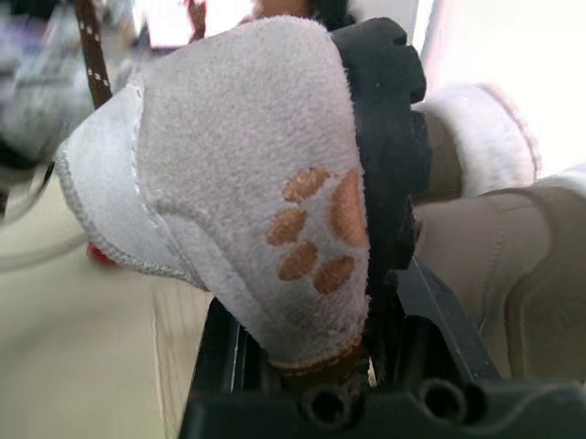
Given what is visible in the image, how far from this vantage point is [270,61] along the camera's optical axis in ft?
0.18

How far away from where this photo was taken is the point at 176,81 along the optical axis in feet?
0.18

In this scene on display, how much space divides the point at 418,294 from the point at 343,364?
0.064ft

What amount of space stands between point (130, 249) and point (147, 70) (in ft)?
0.10

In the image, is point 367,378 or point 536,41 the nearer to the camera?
point 367,378

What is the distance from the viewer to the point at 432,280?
0.07m

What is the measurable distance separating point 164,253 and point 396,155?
42mm

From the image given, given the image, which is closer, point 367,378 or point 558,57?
point 367,378

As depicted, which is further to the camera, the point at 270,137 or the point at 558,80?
the point at 558,80

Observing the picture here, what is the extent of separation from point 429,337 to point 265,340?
0.094 feet

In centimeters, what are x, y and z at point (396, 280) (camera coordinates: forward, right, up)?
(6.8, 1.9, -1.2)

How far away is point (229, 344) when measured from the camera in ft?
0.21

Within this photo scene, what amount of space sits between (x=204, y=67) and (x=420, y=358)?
0.06m

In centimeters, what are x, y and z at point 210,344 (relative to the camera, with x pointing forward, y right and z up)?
(6.4, -1.5, -2.3)

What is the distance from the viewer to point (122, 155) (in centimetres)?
5.7

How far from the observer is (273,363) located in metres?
0.06

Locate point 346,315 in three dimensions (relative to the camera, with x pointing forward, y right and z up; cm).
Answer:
(6.0, 0.9, -1.6)

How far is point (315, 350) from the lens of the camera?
0.201 ft

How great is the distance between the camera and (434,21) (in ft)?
3.20

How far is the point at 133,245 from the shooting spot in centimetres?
6.3
